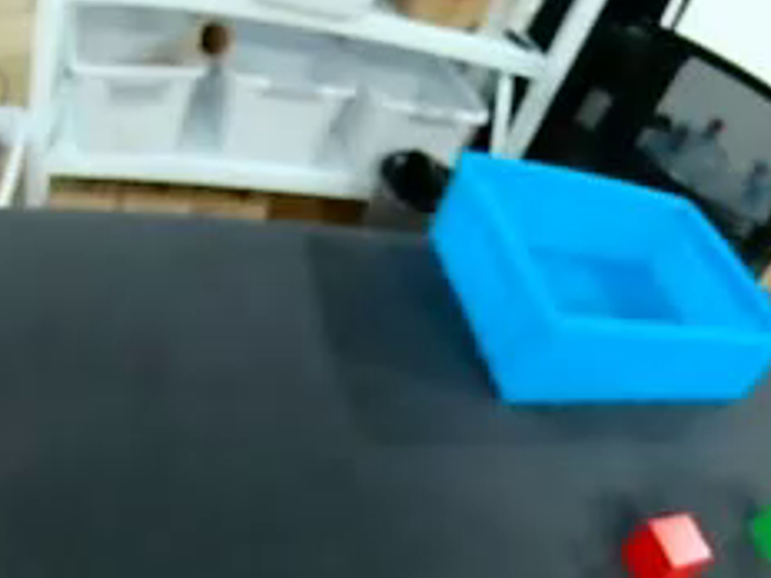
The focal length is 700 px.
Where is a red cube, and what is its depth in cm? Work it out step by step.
Position in the image: (662, 546)
Edge pixels: (628, 570), (703, 533)
Apparent span = sqrt((703 - 628)**2 + (570 - 533)**2) = 84 px
Real span ~ 4.4 cm
Depth = focal length * real span / apparent span = 700 * 4.4 / 84 = 36.7 cm
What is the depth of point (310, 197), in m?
1.64
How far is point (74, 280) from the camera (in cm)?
32.2
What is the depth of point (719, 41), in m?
2.08
